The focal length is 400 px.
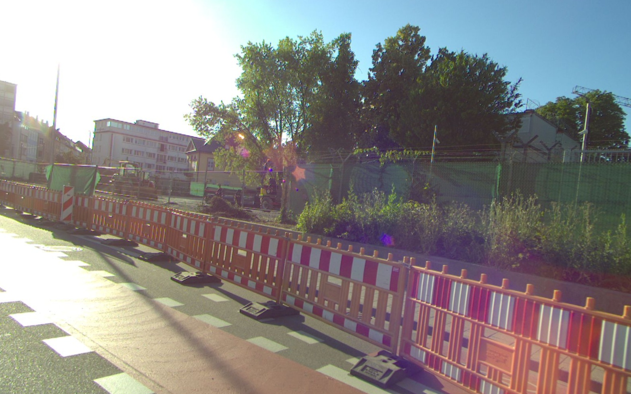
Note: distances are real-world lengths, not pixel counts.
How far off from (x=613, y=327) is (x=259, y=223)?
10.4m

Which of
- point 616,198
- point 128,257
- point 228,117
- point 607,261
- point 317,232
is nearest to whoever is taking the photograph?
point 607,261

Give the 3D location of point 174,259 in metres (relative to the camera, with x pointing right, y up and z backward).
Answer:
(-3.05, -1.30, -8.63)

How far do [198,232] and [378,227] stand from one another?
397cm

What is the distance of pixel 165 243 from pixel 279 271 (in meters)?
2.69

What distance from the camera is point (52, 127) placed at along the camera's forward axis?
2163 centimetres

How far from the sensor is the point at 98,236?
38.6 feet

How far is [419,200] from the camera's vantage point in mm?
10526

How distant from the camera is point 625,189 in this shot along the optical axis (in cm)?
759

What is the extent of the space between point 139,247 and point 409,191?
725 centimetres

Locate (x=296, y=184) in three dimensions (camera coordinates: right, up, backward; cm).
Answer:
(-64, 43, -1379)

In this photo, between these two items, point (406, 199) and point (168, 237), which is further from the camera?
point (406, 199)

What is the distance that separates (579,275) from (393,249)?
11.4ft

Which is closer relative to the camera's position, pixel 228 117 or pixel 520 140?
pixel 520 140

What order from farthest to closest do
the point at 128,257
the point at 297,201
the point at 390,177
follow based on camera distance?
the point at 297,201 → the point at 390,177 → the point at 128,257

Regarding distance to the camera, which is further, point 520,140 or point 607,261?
point 520,140

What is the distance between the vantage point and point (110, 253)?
9.05 metres

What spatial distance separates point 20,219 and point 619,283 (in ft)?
54.7

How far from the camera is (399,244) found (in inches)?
345

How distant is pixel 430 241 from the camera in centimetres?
807

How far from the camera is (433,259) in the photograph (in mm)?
7691

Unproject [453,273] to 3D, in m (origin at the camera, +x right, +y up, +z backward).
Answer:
(2.60, -1.38, -7.38)

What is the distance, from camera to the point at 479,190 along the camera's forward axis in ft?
31.1
